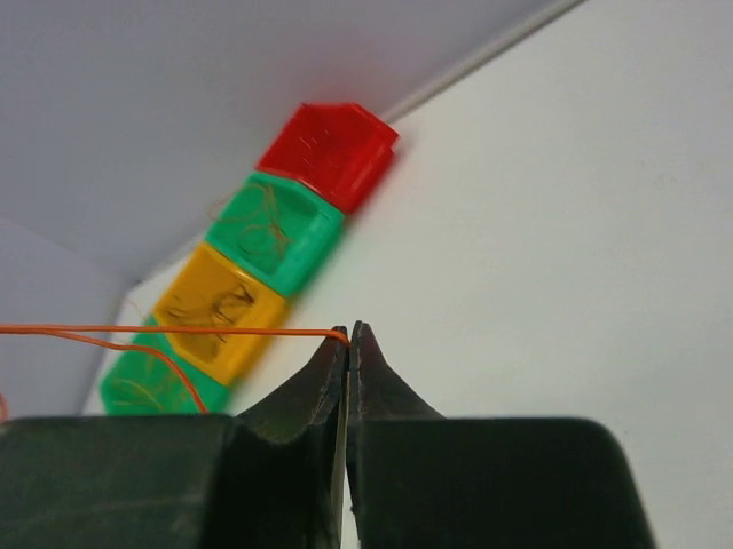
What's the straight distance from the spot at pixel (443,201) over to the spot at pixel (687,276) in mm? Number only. 239
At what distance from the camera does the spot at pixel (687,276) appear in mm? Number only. 295
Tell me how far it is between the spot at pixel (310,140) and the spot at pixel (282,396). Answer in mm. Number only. 620
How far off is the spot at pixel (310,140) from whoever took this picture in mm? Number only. 661
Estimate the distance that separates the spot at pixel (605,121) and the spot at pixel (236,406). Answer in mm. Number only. 481
